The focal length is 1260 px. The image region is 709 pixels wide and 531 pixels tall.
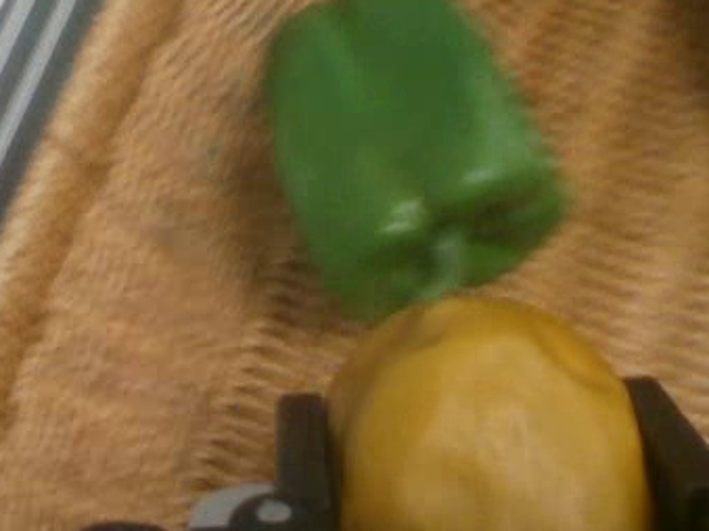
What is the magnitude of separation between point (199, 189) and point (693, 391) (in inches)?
5.54

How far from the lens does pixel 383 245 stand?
303 mm

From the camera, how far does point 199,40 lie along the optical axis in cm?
34.4

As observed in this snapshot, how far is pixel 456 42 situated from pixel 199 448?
13.1 centimetres

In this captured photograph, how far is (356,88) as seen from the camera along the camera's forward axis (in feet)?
1.02

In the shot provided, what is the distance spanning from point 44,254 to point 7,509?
0.07 metres

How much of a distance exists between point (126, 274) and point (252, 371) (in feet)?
0.15

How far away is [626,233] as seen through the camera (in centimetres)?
34.8

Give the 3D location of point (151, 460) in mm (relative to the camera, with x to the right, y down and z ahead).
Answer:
(-56, 54, 345)

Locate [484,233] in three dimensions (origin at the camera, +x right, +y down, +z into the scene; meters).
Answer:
(0.032, -0.008, 0.320)

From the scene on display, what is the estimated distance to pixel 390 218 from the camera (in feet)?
0.98

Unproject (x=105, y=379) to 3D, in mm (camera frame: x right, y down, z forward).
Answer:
(-67, 31, 339)

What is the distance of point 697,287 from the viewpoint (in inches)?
13.43

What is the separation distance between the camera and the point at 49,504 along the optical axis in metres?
0.33

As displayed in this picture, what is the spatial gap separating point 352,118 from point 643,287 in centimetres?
9.5

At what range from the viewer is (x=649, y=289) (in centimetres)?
34.3

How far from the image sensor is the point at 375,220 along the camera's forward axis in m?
0.30
